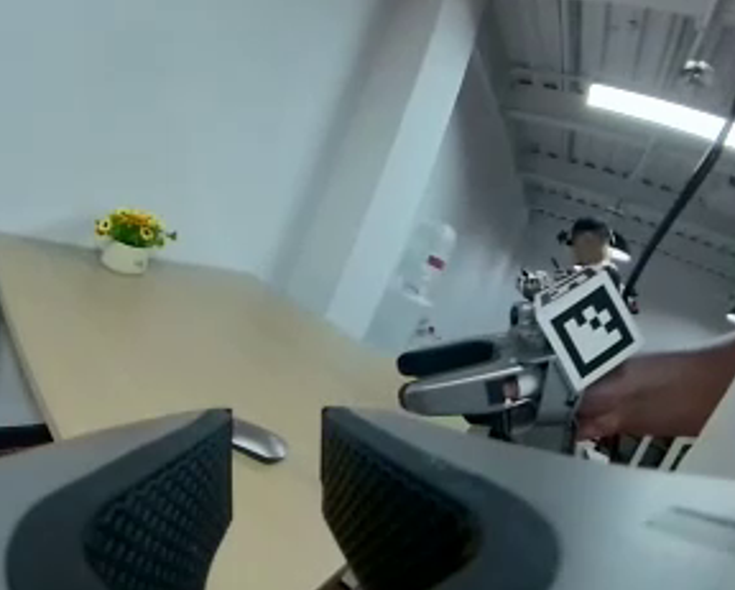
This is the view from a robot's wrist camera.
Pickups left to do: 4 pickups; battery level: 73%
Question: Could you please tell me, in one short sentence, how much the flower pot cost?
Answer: I'm sorry, but the photo can't tell me its price.

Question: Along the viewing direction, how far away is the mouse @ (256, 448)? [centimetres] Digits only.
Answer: 49.8

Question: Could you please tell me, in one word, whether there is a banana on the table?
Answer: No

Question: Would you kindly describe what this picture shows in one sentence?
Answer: A gripper's two dark textured jaws reach over a light wooden table with a small pot of yellow flowers, while a hand at the right holds another gripper bearing a black-and-white square marker.

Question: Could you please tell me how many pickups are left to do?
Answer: 4 pickups are left.

